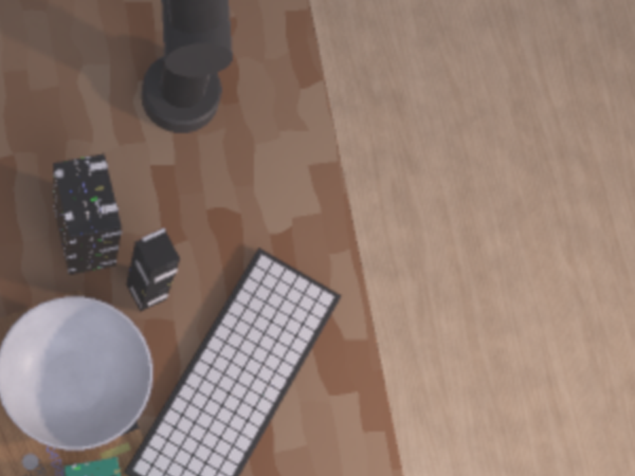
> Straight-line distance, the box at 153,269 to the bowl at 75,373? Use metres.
0.21
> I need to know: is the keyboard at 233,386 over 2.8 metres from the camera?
no
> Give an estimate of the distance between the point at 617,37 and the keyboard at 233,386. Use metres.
1.78
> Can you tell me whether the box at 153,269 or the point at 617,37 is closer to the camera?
box at 153,269
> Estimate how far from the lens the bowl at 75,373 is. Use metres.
1.33
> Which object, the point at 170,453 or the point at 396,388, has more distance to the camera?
point at 396,388
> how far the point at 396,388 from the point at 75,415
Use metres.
1.17
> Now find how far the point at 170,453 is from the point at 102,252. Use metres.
0.27
